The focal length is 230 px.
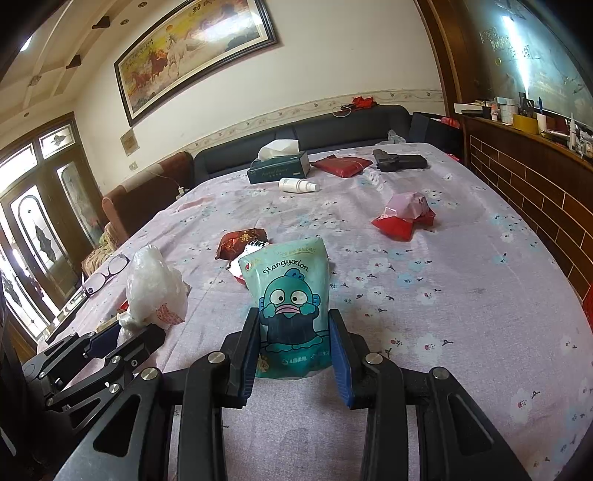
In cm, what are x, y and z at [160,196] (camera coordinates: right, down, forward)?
(-108.6, -48.9, 160.1)

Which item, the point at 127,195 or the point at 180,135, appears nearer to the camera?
the point at 127,195

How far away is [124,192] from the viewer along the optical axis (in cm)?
129.7

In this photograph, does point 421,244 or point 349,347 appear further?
point 421,244

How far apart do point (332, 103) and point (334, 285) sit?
1.713 m

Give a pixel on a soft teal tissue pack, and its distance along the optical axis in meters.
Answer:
[287,296], 0.110 meters

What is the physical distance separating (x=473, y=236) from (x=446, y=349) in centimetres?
15.8

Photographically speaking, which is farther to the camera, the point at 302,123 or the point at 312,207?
the point at 302,123

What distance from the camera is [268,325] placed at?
0.105 meters

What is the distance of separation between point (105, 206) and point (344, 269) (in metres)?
1.817

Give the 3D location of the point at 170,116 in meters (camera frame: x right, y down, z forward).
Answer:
(-1.228, -1.407, 1.736)

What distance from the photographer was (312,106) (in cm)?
147.5

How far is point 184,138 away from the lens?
186.7 cm

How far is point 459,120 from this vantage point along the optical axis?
34.50 inches

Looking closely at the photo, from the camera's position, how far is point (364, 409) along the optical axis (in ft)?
0.376

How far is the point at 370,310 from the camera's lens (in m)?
0.179

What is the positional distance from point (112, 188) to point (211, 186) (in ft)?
10.117

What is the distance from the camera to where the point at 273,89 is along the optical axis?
145.0 centimetres
